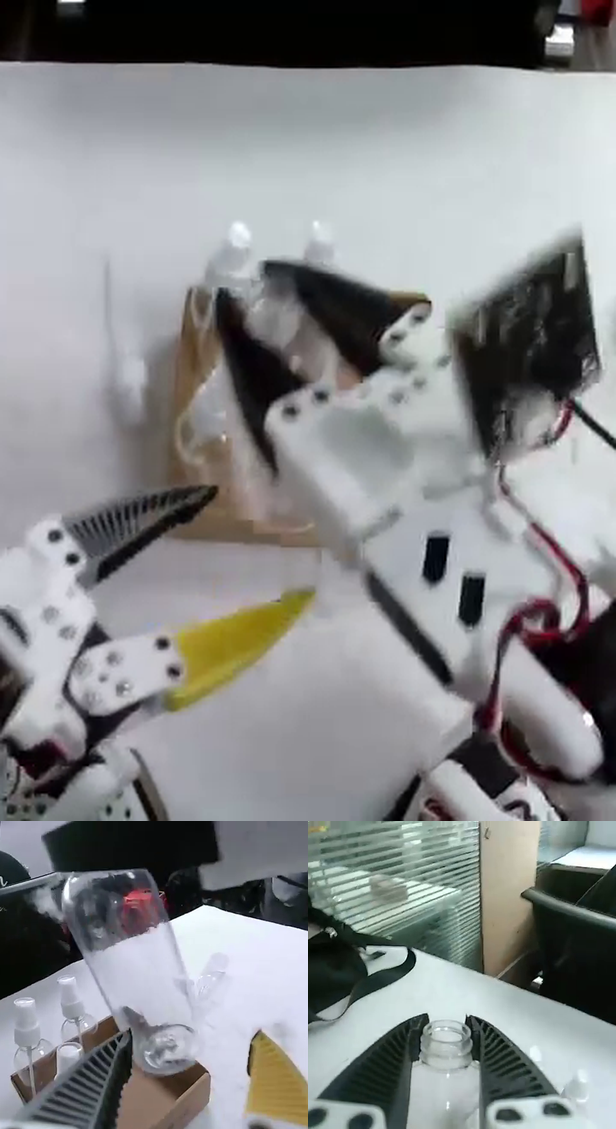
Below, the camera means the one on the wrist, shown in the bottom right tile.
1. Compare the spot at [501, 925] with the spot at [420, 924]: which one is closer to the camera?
the spot at [420, 924]
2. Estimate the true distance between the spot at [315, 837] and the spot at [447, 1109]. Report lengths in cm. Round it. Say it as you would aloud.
seventy-one centimetres
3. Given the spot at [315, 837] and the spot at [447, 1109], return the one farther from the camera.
the spot at [315, 837]
